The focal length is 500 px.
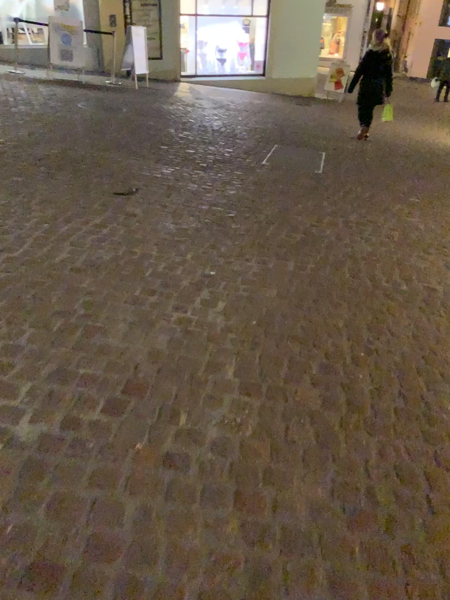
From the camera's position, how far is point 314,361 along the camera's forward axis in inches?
82.8

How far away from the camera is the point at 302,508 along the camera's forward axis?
143 cm

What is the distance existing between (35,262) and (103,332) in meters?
0.79

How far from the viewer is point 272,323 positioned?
2.34 metres

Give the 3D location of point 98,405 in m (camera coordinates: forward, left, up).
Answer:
(1.72, 0.44, -0.39)

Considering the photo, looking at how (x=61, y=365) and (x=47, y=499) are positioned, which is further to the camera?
(x=61, y=365)

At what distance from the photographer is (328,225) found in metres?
3.73

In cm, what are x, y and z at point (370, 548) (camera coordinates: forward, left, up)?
(134, -40, -69)

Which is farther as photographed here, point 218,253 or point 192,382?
point 218,253

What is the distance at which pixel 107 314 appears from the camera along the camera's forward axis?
2.26 meters

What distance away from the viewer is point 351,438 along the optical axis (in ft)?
5.61

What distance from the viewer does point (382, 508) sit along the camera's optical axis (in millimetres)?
1468

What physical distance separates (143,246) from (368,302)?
4.40 feet

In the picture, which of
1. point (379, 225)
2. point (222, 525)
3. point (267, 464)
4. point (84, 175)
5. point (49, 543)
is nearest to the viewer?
point (49, 543)

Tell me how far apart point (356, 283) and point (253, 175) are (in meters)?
2.20

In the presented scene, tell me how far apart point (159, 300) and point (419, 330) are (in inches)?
50.7

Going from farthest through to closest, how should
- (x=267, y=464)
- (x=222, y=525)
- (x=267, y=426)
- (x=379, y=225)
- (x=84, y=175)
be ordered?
(x=84, y=175), (x=379, y=225), (x=267, y=426), (x=267, y=464), (x=222, y=525)

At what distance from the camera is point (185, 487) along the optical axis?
1453mm

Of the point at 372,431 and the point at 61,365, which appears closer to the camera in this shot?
the point at 372,431

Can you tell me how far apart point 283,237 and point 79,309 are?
1.61m

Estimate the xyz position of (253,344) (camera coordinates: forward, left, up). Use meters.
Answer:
(2.16, -0.13, -0.22)

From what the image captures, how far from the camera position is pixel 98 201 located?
3.63 meters

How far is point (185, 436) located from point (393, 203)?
3506 mm
